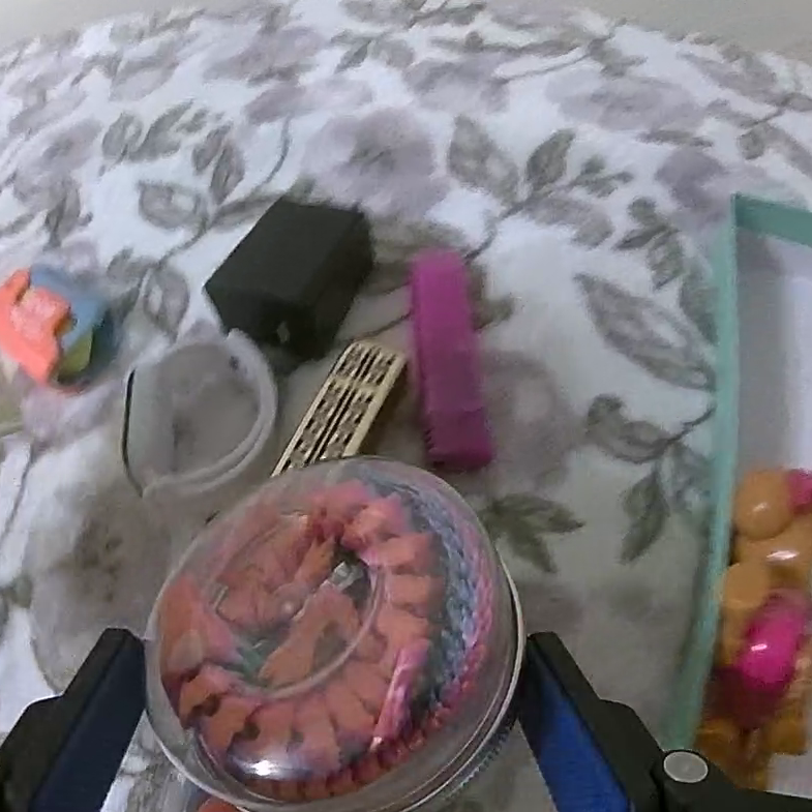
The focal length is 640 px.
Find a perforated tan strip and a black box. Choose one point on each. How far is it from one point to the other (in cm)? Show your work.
Perforated tan strip: pixel (343, 402), depth ≈ 18.7 cm
Black box: pixel (297, 283), depth ≈ 19.3 cm
Gap in the image plane ≈ 4.1 cm
Depth gap = 19.3 - 18.7 = 0.6 cm
Total distance = √(gap in the image plane² + depth gap²) = √(4.1² + 0.6²) = 4.1 cm
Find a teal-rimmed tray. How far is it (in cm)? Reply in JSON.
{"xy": [721, 464], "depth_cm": 14.7}
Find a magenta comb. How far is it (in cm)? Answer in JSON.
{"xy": [452, 371], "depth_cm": 19.0}
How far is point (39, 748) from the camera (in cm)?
7.8
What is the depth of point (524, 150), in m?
0.231
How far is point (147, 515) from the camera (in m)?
0.203
